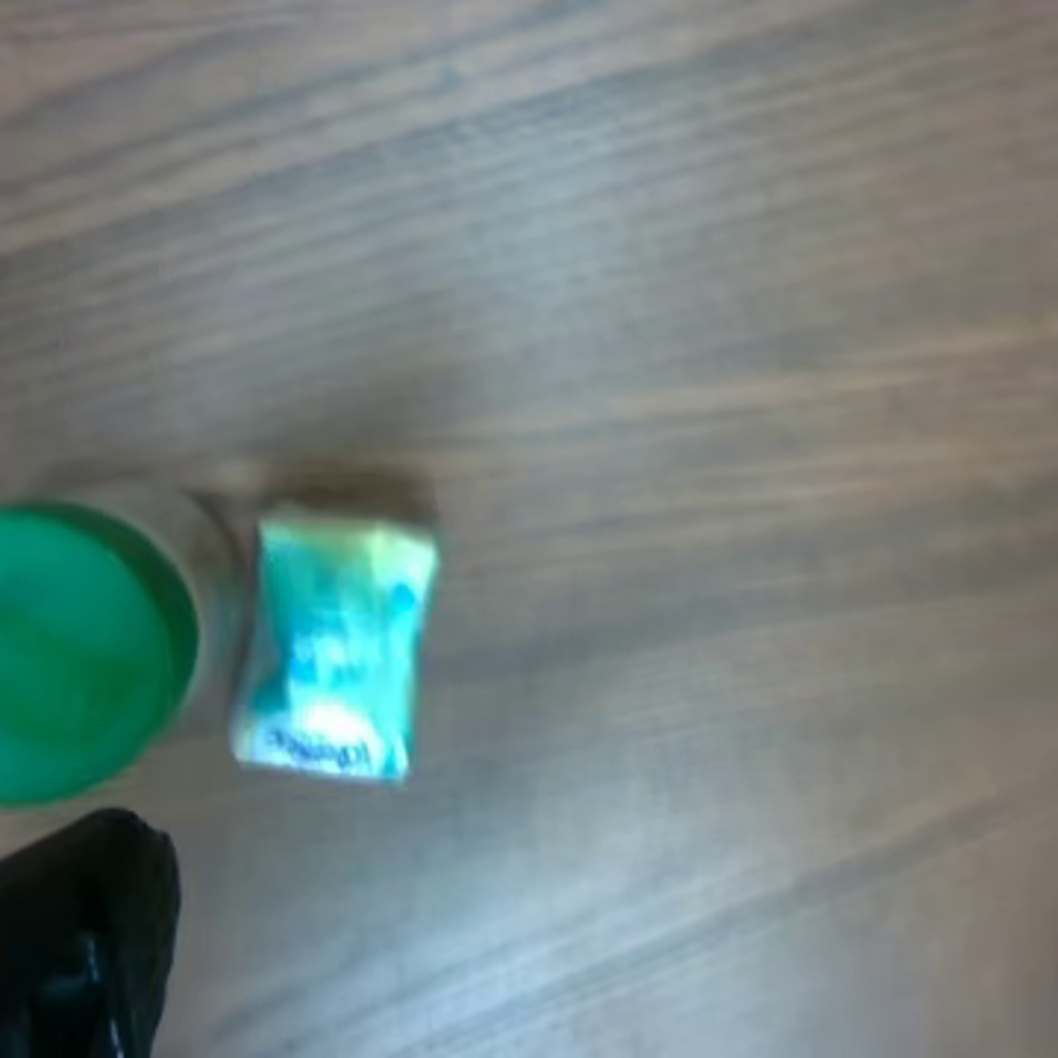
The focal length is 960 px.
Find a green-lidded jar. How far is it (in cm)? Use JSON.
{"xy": [42, 627], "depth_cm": 20.3}
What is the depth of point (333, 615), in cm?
26.5
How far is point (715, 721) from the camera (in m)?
0.328
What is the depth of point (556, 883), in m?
0.326
